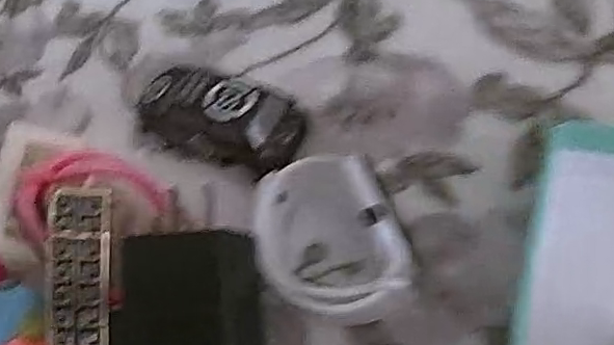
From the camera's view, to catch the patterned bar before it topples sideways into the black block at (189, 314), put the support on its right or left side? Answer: right
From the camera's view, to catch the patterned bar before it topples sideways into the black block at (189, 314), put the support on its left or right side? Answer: right
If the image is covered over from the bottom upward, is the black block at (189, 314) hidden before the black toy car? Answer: yes
